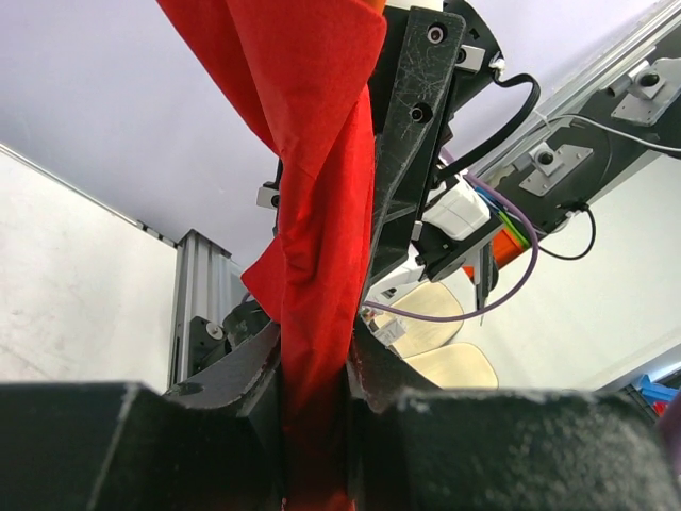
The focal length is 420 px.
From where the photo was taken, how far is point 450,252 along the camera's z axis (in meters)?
0.52

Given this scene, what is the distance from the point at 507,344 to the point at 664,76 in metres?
1.70

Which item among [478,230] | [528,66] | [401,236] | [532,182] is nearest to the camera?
[401,236]

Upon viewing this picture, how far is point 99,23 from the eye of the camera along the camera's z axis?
1.749ft

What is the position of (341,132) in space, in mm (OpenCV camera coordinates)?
(1, -25, 83)

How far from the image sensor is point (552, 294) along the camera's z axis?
209.1cm

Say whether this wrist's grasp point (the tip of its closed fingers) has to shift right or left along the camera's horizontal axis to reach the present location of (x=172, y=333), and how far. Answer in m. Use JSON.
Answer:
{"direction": "left", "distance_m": 0.221}

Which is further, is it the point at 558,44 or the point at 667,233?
the point at 667,233

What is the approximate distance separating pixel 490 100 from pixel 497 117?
39 mm

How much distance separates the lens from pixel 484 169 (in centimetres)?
77.1

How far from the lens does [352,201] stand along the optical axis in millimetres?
86

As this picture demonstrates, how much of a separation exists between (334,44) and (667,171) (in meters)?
2.47

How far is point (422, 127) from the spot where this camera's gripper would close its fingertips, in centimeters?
7.5

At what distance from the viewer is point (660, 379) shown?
1870mm

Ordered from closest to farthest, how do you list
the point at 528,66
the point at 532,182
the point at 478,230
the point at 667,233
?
the point at 478,230, the point at 528,66, the point at 532,182, the point at 667,233

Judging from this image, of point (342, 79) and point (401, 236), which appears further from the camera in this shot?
point (401, 236)

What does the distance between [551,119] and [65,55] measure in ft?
2.47

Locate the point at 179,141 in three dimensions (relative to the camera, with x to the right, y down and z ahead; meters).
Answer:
(-0.249, -0.186, 0.652)

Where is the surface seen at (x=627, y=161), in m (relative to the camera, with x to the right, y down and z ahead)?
(0.441, -0.151, 0.631)

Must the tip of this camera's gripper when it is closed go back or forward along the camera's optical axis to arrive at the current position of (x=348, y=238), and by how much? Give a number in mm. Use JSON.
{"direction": "back", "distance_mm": 62}

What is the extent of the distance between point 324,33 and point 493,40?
0.655 feet

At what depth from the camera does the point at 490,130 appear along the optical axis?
0.74 meters

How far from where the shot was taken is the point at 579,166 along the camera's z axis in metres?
0.70

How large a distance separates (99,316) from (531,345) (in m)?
2.05

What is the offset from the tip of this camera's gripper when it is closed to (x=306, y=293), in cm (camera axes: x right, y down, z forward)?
(-0.2, -1.0, -6.0)

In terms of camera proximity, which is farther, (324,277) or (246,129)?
(246,129)

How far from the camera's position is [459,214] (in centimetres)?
45.0
